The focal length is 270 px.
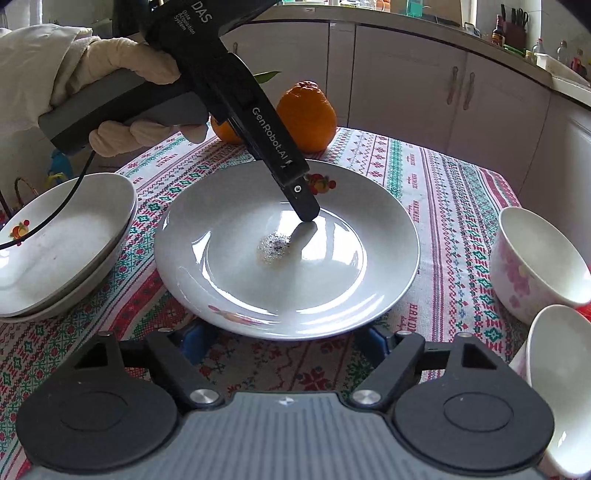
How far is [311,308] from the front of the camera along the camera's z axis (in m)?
0.152

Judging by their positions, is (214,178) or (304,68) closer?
(214,178)

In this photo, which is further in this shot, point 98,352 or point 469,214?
point 469,214

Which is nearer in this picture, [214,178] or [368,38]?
[214,178]

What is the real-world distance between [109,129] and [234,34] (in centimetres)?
93.4

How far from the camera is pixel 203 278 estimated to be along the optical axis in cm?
15.8

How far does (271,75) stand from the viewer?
0.292 m

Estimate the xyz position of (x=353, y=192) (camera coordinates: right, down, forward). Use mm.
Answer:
(54, -49, 211)

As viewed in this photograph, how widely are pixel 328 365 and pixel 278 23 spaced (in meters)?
1.011

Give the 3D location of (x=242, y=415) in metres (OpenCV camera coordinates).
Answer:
(-0.009, 0.034, 0.051)

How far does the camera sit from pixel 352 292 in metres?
0.158

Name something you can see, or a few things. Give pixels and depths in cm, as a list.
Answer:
- stacked plates (63, 251): 19.6 cm

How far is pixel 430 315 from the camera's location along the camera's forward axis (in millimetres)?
166

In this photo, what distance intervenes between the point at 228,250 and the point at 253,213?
4.0 cm

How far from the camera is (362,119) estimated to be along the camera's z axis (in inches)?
34.20

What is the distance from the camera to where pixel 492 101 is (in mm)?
632

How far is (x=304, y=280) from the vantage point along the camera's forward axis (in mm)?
165

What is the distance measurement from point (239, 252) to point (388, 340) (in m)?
0.111
